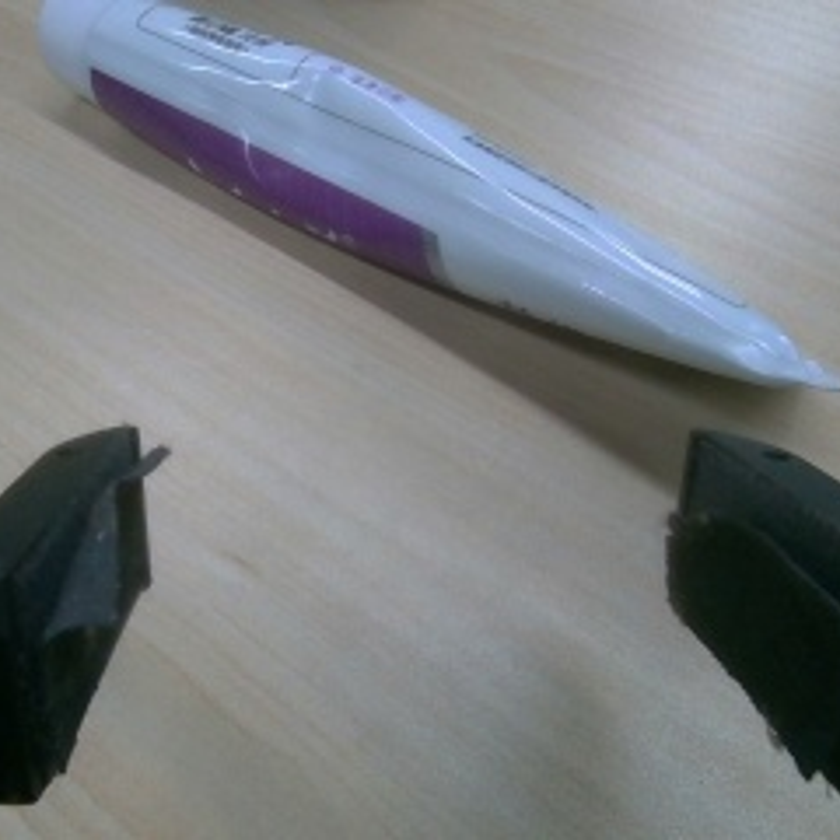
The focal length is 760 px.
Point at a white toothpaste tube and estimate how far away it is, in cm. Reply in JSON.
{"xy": [281, 120], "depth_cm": 16.8}
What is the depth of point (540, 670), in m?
0.130
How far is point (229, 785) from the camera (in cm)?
12.2
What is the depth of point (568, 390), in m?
0.159
